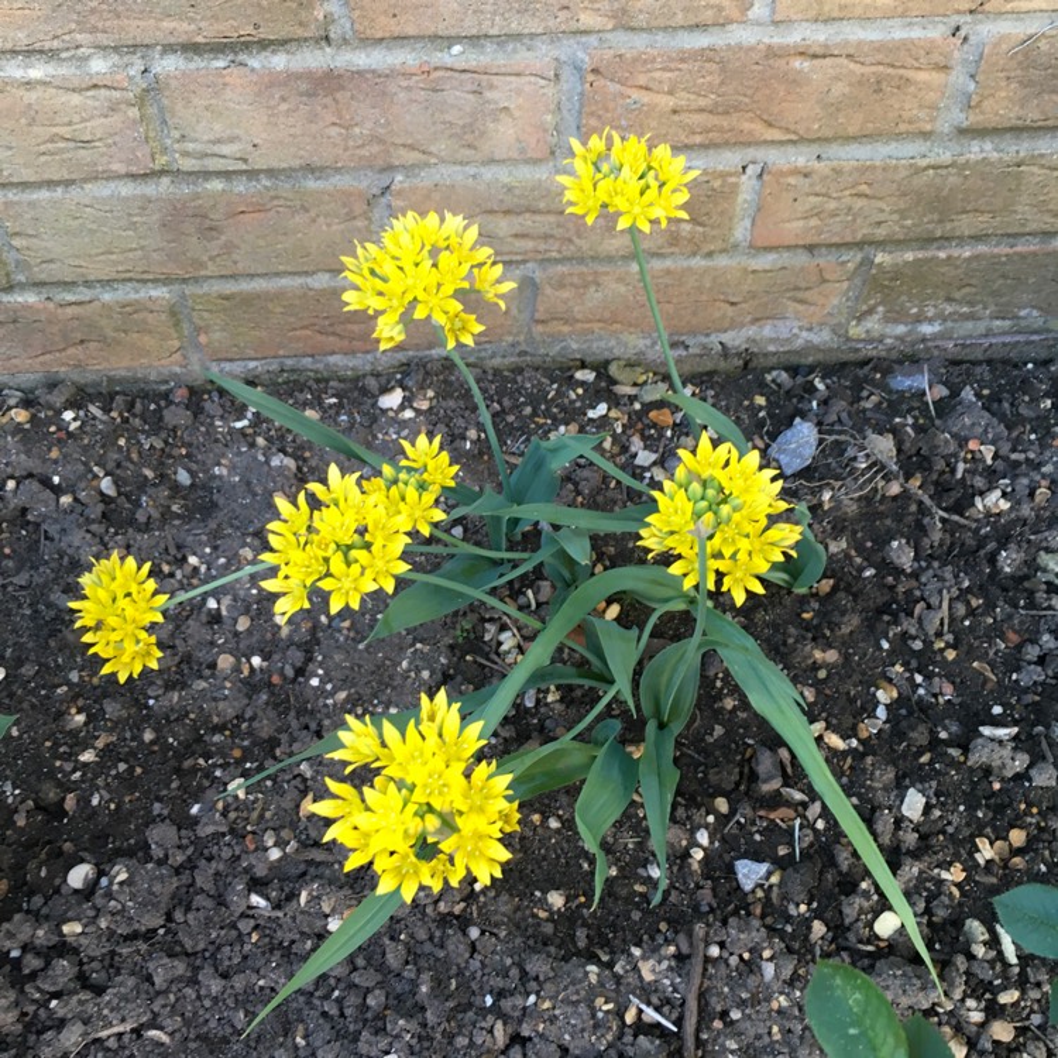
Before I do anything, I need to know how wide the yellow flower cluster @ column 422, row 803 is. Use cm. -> 6.8 centimetres
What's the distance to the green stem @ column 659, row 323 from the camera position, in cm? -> 68.8 centimetres
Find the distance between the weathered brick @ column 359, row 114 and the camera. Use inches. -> 29.9 inches
